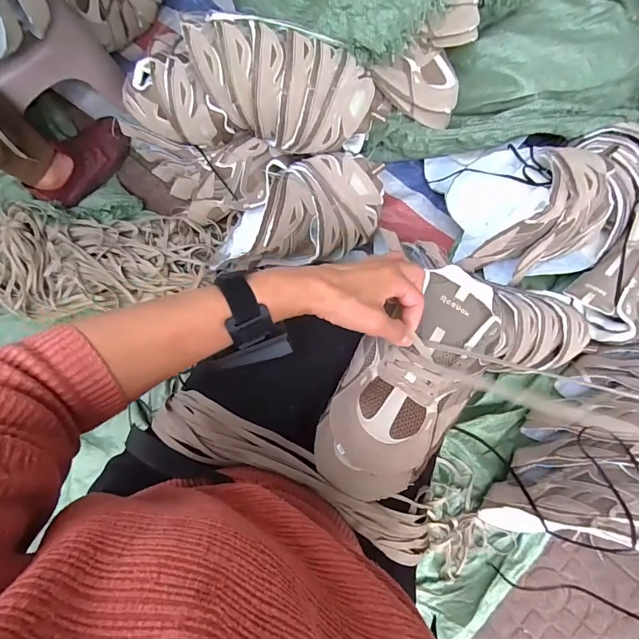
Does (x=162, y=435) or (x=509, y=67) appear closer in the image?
(x=162, y=435)

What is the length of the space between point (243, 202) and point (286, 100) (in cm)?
19.8

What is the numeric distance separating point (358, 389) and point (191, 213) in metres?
0.55

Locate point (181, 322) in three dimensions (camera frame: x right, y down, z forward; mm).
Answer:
(-98, 2, 278)

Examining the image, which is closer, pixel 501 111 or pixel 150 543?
pixel 150 543

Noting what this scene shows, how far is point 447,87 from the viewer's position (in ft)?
2.15

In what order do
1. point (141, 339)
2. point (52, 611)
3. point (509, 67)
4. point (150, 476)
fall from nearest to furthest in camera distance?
1. point (52, 611)
2. point (141, 339)
3. point (150, 476)
4. point (509, 67)

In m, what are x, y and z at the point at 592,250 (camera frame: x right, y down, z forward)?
(0.495, -0.125, 0.712)

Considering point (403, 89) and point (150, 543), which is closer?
point (150, 543)

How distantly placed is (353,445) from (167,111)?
60.2 cm

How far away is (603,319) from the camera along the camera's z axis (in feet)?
2.34

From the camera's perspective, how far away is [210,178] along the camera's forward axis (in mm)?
701

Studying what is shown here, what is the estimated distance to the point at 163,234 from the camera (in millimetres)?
774

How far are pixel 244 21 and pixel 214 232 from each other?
1.157 ft

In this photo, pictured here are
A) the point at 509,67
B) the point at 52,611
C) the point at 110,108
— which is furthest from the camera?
the point at 110,108

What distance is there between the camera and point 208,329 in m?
0.29

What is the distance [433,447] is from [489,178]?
0.50 meters

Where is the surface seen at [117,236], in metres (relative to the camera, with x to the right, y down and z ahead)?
(-0.405, -0.165, 0.789)

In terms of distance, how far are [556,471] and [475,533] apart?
0.631 feet

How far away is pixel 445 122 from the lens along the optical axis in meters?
0.70

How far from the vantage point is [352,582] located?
0.24 m

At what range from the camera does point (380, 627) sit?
0.22 meters

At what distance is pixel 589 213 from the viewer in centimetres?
58.8
